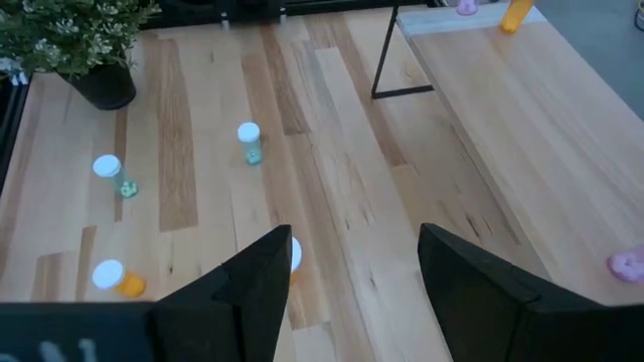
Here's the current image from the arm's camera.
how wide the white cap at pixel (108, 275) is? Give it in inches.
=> Around 1.1 in across.
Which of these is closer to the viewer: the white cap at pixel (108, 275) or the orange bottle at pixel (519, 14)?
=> The white cap.
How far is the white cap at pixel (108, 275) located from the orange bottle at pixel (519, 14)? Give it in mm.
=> Approximately 530 mm.
